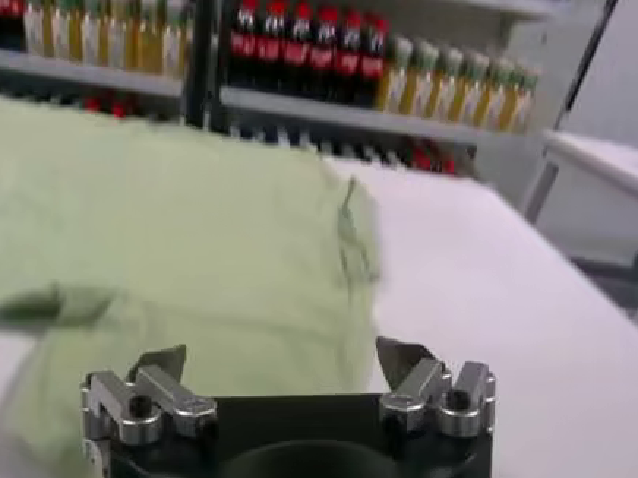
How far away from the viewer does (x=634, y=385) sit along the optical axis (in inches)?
15.45

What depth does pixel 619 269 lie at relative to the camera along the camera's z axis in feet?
7.973

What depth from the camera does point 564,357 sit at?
405mm

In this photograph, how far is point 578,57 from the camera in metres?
1.285

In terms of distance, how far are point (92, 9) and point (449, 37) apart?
0.925 metres

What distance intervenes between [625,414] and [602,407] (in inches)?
0.63

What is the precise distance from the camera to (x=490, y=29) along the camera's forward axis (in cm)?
135.0

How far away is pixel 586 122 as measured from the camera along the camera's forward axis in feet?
7.057

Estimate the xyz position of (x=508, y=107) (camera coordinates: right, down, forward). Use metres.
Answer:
(0.510, -0.357, 1.379)

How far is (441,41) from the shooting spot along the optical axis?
134.7 centimetres

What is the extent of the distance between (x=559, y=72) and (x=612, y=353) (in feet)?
3.724

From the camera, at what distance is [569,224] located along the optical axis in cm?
236.9

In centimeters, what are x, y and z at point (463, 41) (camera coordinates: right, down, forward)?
(38.4, -53.1, 135.6)

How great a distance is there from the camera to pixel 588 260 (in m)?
2.449

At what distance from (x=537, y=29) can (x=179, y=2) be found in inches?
37.19

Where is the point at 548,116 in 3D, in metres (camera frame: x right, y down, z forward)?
(0.603, -0.326, 1.355)
